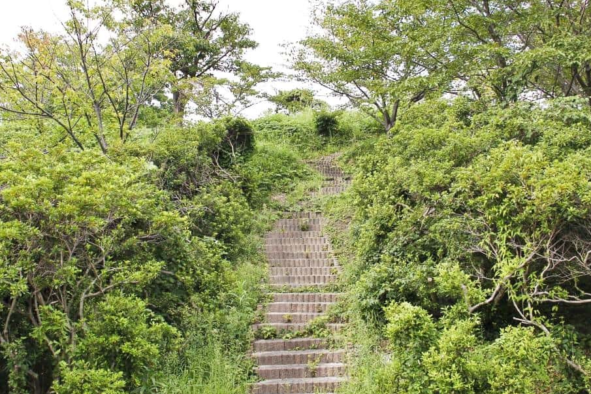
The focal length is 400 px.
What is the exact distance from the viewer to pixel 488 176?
548 centimetres

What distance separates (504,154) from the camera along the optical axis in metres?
5.64

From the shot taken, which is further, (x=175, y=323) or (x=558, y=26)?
(x=558, y=26)

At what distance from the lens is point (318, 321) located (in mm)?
6886

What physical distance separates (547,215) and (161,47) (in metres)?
7.71

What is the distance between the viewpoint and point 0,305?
3.76 meters

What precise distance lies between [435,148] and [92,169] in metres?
5.73

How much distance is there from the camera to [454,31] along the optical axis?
875 centimetres

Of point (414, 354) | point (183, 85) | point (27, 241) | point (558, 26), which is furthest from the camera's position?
point (183, 85)

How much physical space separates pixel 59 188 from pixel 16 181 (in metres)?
0.41

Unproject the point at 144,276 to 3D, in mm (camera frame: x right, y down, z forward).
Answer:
(-1746, 908, 4603)

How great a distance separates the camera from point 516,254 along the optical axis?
17.7 feet

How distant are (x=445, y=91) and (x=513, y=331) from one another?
22.8 feet

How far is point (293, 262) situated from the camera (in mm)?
9085

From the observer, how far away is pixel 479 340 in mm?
5451

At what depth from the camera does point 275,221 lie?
10.6 metres

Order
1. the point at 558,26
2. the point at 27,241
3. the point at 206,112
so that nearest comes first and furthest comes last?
the point at 27,241, the point at 558,26, the point at 206,112

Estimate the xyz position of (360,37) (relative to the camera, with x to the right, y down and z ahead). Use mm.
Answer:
(1885, -4683, 11638)

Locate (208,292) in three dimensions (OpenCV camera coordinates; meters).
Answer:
(-1.36, 1.48, 6.28)

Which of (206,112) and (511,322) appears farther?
(206,112)

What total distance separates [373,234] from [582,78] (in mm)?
6427

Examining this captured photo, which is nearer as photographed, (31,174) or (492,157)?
(31,174)

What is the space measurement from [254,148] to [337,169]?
3052 mm
